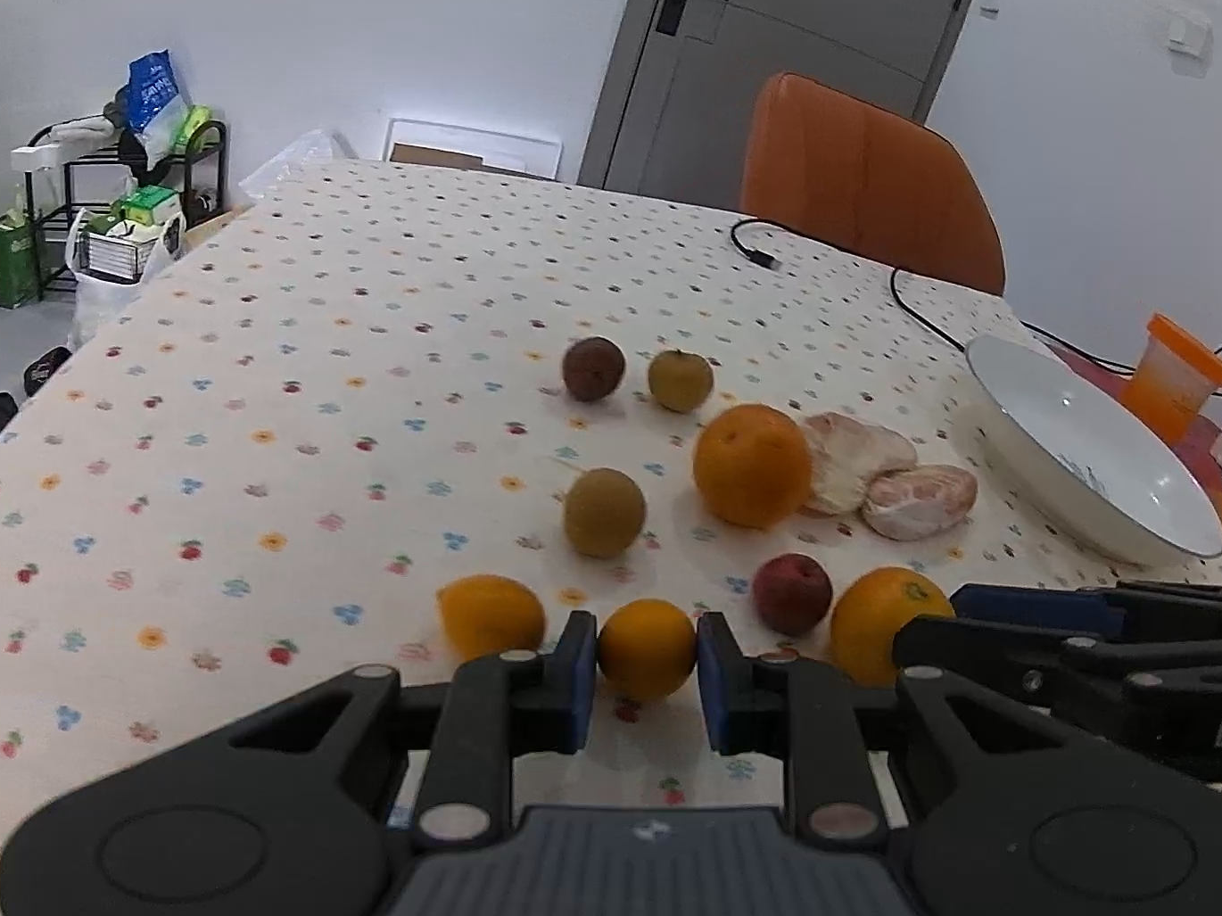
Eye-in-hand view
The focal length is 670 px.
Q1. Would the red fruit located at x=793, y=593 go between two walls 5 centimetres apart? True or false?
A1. true

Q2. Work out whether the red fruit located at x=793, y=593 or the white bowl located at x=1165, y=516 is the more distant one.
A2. the white bowl

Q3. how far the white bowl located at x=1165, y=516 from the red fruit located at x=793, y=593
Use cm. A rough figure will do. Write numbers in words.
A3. thirty-two centimetres

